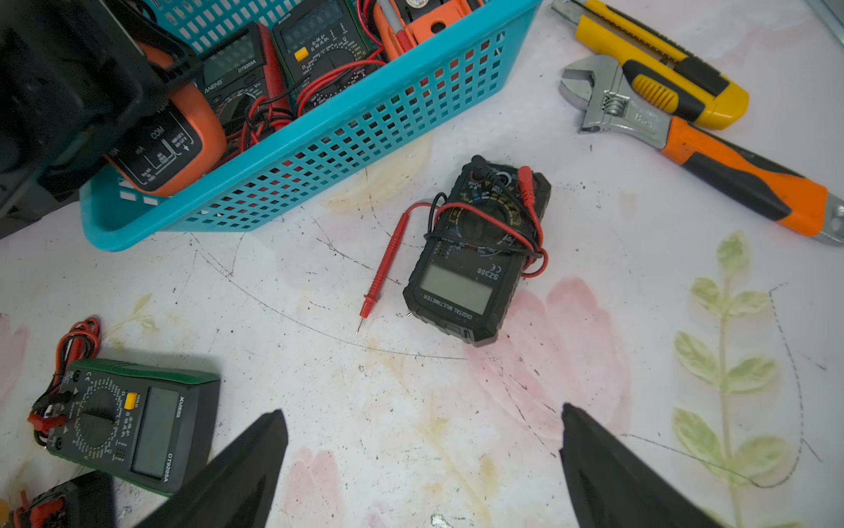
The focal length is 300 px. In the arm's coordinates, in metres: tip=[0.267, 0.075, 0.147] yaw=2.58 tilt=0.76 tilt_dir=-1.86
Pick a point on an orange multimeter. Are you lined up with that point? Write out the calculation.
Orange multimeter: pixel (174, 137)
Going straight down, the gripper lands at: (463, 381)
Gap right in the image ≈ -0.178 m
Gap up in the image ≈ 0.148 m
Image right, in the arm's axes = (cos(yaw), sin(yaw)) = (cos(2.58), sin(2.58)) = (-0.846, 0.533)
Image up, in the arm's axes = (-sin(yaw), cos(yaw)) = (-0.533, -0.846)
Move = gap right × image right + gap up × image up = -0.178 × (-0.846, 0.533) + 0.148 × (-0.533, -0.846) = (0.072, -0.220) m
Goal = tip + move = (0.267, 0.075) + (0.072, -0.220) = (0.339, -0.145) m
Length of the move = √(0.072² + (-0.220)²) = 0.231 m
Lined up (within 0.02 m)? 0.231 ≥ 0.02, so no
